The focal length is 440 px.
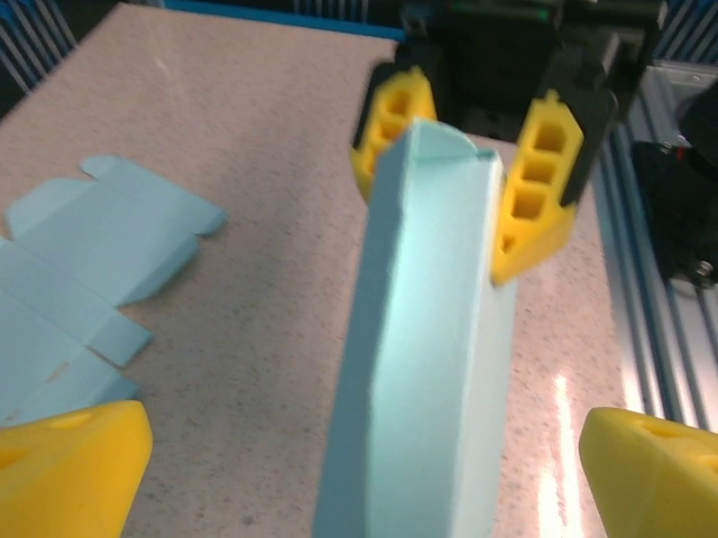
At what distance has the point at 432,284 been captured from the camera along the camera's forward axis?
0.130 metres

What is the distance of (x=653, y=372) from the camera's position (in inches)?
14.76

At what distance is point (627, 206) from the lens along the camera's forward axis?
1.584 ft

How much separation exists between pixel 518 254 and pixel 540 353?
0.263 m

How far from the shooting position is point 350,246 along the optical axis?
43.9 cm

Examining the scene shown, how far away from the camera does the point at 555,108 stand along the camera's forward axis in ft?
0.487

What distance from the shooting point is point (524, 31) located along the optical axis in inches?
6.07

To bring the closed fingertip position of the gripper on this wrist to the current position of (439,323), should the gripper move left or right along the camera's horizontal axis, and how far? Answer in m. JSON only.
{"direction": "right", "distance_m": 0.022}

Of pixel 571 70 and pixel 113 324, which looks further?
pixel 113 324

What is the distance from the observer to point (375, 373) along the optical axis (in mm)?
120

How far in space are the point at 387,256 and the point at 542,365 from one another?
0.999 ft

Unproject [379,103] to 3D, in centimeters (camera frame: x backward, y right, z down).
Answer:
(-17.6, 0.8, -6.6)

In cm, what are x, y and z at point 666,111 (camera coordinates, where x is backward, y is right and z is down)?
(-58.2, 41.5, -21.1)

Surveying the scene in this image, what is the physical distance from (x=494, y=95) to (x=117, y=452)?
0.183 metres

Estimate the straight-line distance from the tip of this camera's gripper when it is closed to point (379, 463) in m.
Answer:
0.031

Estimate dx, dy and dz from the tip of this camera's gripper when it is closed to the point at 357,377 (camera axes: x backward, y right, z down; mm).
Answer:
(-34, -2, -3)

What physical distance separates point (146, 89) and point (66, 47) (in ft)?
0.475

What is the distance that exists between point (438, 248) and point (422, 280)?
0.45 inches

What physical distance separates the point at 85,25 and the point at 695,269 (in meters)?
0.826

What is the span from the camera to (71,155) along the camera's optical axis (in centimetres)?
49.4

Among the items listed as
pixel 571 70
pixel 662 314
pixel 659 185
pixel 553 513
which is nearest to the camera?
pixel 571 70

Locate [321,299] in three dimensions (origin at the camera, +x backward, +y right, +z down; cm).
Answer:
(-40.3, -3.5, 2.9)

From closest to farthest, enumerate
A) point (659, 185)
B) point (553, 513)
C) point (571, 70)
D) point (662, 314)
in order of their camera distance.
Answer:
point (571, 70)
point (553, 513)
point (662, 314)
point (659, 185)

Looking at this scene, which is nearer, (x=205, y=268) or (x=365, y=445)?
(x=365, y=445)

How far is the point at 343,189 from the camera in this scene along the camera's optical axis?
1.578 feet

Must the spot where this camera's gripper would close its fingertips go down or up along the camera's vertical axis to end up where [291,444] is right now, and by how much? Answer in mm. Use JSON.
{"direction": "down", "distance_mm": 100}

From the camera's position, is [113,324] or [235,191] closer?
[113,324]
